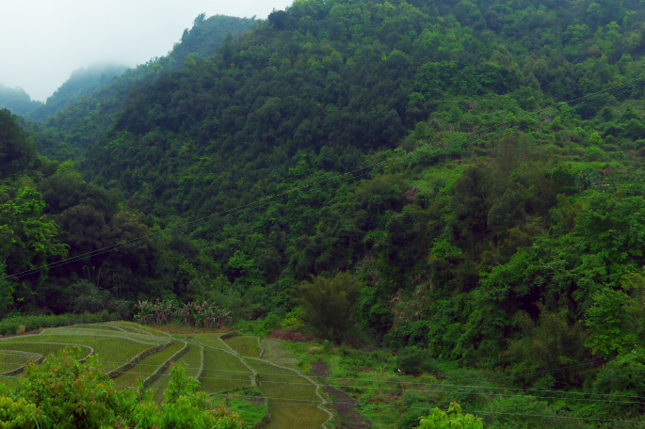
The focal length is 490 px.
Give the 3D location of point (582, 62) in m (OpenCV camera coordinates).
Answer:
(26.40, -15.68, 52.11)

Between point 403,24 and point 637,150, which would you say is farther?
point 403,24

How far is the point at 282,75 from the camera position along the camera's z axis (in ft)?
185

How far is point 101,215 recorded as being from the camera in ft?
113

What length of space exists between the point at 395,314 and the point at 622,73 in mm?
34869

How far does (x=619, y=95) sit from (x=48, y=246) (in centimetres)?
4739

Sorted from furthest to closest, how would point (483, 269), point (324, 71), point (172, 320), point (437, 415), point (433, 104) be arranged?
point (324, 71)
point (433, 104)
point (172, 320)
point (483, 269)
point (437, 415)

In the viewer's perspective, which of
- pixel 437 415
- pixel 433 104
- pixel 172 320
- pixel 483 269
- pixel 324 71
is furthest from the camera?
pixel 324 71

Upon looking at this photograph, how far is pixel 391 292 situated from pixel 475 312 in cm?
833

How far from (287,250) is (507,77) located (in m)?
28.7

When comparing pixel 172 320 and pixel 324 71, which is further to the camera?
pixel 324 71

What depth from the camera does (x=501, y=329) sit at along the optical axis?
21.5m

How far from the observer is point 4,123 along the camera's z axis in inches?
1427

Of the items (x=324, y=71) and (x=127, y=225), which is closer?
(x=127, y=225)

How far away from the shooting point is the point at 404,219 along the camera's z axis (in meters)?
30.6

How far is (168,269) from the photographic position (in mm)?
38614

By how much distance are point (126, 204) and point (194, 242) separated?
30.7 ft

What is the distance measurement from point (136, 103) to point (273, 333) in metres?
39.4

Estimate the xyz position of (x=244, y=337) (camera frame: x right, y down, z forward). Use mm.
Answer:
(-5095, 7844, 31152)

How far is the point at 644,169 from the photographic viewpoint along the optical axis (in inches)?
1176

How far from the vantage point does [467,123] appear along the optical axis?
42467mm

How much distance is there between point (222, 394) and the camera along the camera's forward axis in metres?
18.8

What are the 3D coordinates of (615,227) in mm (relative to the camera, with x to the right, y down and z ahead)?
(10826, 437, 19340)
